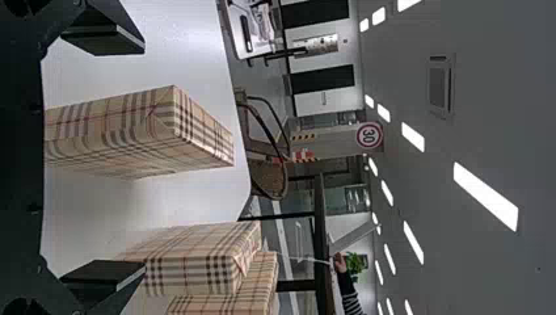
The spot at pixel [350, 64] is at a depth of 949 cm.
The spot at pixel [102, 200] has a depth from the camera of 24 cm.
The spot at pixel [366, 281] sits 951 cm from the camera.
The spot at pixel [392, 16] appears at a camera distance of 567 cm.
The depth at the spot at pixel [519, 176] is 254 cm.
The spot at pixel [451, 53] and the spot at pixel [392, 16] are 265 cm apart.
The spot at pixel [474, 26] lies at roughly 297 cm from the camera.
